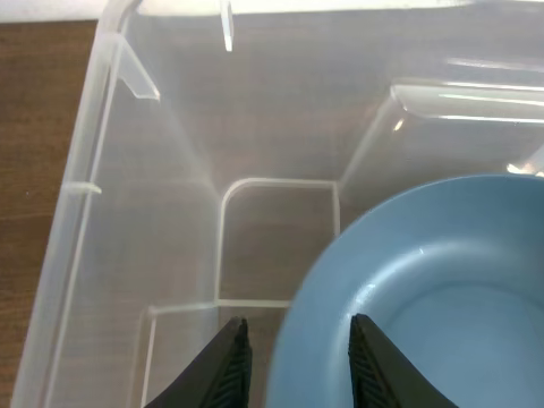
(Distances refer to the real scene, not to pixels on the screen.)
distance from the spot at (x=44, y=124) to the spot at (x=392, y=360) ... 26.6 cm
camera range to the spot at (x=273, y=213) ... 22.5 cm
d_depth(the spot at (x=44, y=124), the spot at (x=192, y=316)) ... 5.0 cm
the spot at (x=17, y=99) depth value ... 26.0 cm
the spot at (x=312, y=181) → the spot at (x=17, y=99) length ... 20.5 cm
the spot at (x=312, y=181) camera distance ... 23.2 cm
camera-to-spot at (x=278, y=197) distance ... 22.7 cm
